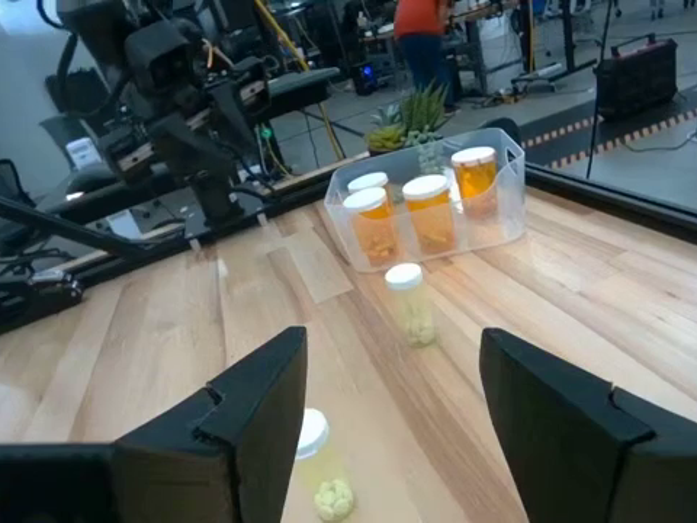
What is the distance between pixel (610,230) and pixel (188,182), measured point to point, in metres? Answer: Around 0.560 metres
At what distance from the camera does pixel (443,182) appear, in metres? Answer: Around 0.461 metres
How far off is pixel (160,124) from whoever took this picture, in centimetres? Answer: Around 44.1 centimetres
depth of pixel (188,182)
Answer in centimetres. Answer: Around 70.0 centimetres
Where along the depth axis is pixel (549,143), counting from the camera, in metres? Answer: Around 2.995 metres
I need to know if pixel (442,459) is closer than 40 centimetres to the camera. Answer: Yes
